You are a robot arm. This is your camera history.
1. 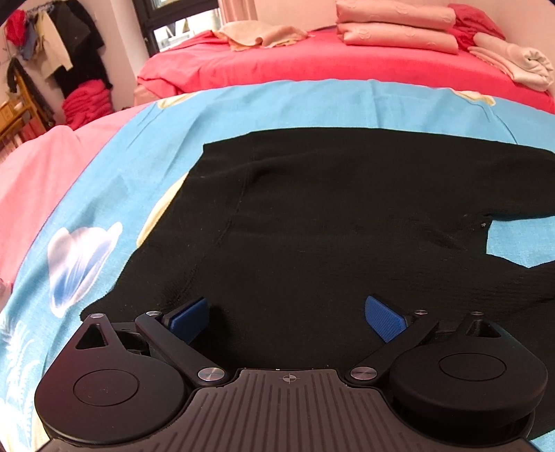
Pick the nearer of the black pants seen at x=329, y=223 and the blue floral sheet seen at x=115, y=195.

The black pants.

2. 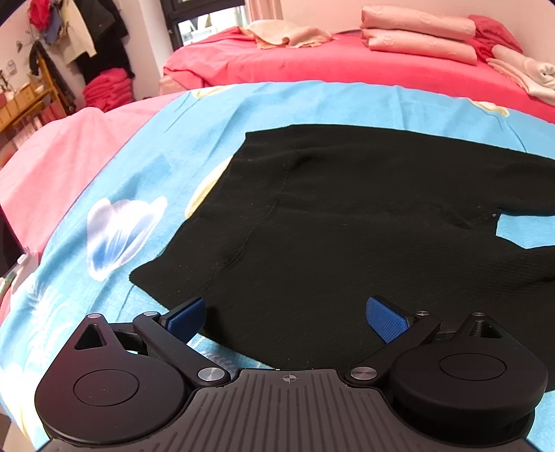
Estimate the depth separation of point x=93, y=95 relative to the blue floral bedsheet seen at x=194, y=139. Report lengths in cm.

96.6cm.

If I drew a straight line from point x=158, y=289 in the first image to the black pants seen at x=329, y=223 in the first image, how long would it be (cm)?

13.8cm.

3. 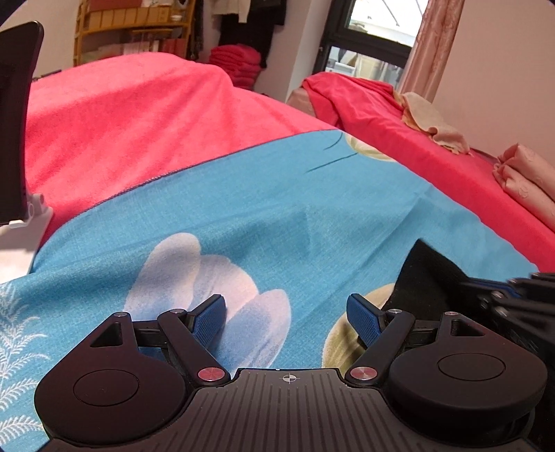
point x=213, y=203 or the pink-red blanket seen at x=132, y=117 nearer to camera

Point x=213, y=203.

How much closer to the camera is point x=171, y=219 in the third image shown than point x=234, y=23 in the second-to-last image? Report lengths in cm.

212.4cm.

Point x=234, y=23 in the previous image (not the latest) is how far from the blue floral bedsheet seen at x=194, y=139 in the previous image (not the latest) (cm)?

316.6cm.

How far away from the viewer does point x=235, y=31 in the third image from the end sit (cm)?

84.1cm.

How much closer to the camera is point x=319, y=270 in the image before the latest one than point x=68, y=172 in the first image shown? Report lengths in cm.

16.2cm.

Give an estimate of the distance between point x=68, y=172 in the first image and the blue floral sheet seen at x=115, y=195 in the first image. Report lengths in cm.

22.2cm.

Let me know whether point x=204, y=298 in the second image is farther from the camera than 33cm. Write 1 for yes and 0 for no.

0

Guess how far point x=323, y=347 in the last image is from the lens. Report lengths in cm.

15.2cm.

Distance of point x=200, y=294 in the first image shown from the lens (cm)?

16.4cm.

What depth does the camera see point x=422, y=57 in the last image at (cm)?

103.3cm.

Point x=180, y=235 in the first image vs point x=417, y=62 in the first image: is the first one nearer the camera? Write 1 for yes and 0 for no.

1

